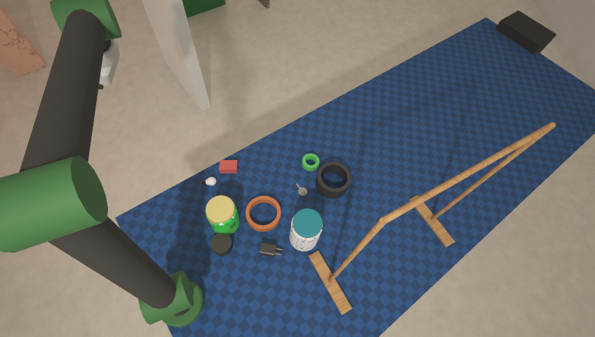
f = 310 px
I want to know how far the point at (194, 165) is from the camera.
196.1 centimeters
I want to know how far the jar at (222, 215) is from the camera.
73.9 centimeters
I want to know how far the cylinder at (222, 244) is from the camera.
77.9 centimeters
I want to know how far the point at (476, 109) is from the camera.
111.0 centimeters
I want to know how far the point at (269, 227) is from the camera.
81.9 centimeters
